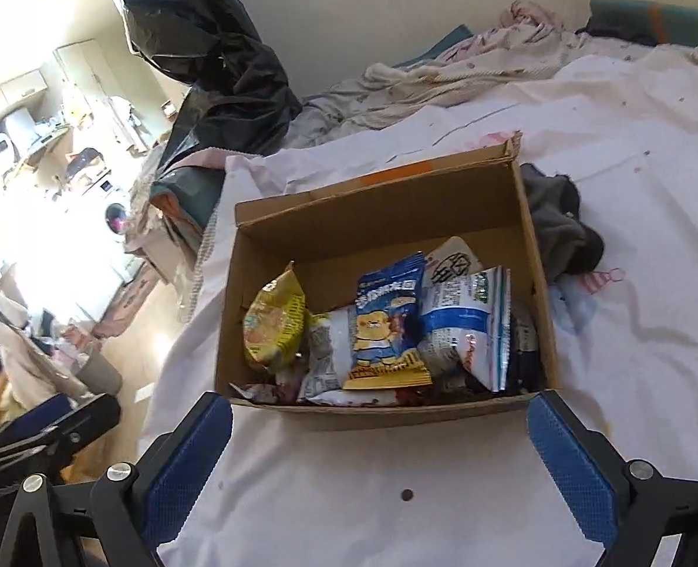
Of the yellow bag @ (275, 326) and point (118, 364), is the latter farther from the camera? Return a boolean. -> true
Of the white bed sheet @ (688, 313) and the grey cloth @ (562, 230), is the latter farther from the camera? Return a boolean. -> true
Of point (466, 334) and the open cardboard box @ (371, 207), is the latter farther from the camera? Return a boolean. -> true
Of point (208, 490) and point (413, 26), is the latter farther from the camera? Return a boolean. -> true
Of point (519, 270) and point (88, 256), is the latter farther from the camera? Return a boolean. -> true
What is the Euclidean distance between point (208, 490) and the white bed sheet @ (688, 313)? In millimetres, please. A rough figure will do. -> About 510 mm apart.
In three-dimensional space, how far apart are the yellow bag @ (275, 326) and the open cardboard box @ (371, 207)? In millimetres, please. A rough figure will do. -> About 139 mm, straight-line.
